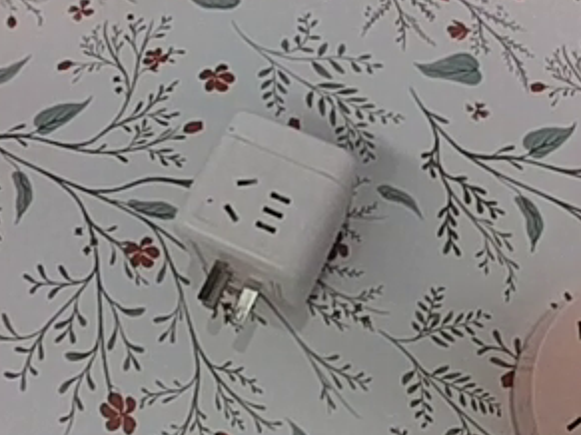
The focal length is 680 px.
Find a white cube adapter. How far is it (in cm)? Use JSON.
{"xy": [264, 212], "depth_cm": 25.4}
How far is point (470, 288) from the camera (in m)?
0.313
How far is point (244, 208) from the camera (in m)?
0.253
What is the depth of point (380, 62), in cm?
34.3
